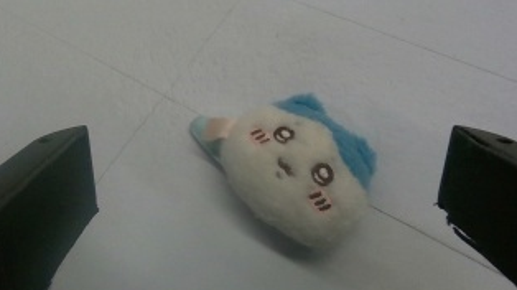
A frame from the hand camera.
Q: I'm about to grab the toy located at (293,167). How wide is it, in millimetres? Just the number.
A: 65
